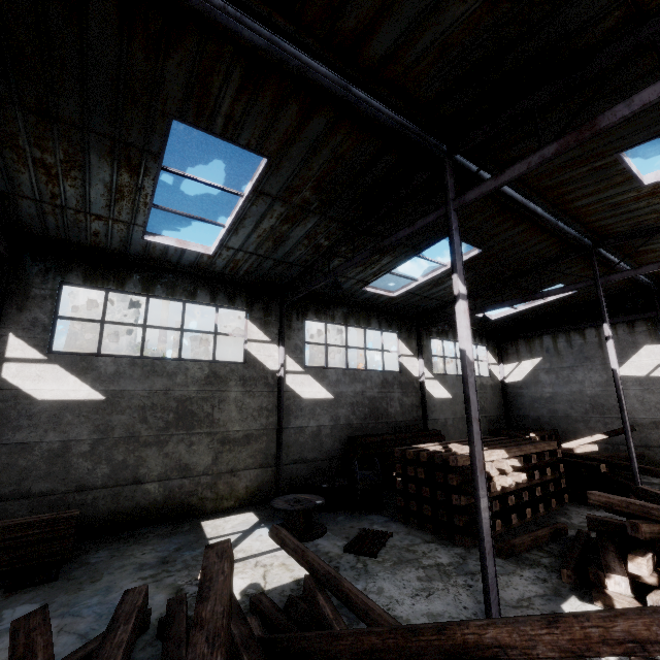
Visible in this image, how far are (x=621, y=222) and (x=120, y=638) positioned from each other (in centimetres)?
1420

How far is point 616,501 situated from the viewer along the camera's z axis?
5.79 meters

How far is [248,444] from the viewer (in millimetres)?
11523

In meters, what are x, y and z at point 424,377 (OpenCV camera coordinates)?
(4.84, 2.46, 16.94)

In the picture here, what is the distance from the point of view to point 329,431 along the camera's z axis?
13477 millimetres

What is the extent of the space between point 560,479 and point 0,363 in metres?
16.5

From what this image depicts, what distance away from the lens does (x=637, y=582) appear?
6055 millimetres

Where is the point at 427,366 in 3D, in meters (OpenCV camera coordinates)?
(5.20, 1.95, 17.61)

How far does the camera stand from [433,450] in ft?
31.3

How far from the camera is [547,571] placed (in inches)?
264

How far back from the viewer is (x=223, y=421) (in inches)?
441

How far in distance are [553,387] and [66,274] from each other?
908 inches

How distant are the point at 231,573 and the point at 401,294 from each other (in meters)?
12.9

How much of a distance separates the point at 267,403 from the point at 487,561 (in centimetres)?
844

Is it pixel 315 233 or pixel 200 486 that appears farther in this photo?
pixel 200 486

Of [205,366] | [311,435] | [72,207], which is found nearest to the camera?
[72,207]

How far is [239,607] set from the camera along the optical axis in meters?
4.03

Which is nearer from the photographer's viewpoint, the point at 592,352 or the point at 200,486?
the point at 200,486

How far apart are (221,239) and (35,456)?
7.42 meters

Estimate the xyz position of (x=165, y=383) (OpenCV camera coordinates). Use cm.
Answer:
(-520, 168, 1043)

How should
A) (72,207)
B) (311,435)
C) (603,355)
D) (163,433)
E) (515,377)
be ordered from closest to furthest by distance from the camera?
(72,207) < (163,433) < (311,435) < (603,355) < (515,377)

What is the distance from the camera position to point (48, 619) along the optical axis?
256cm

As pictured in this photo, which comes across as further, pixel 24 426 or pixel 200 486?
pixel 200 486
